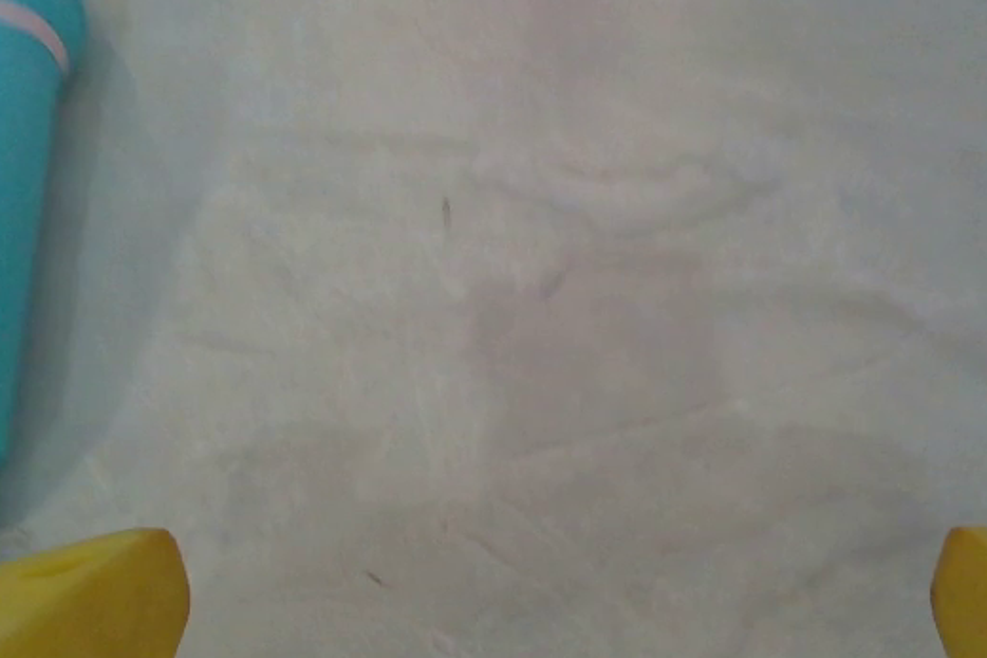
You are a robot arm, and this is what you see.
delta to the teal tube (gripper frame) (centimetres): left by 16.1, up by 4.9, forward by 16.9
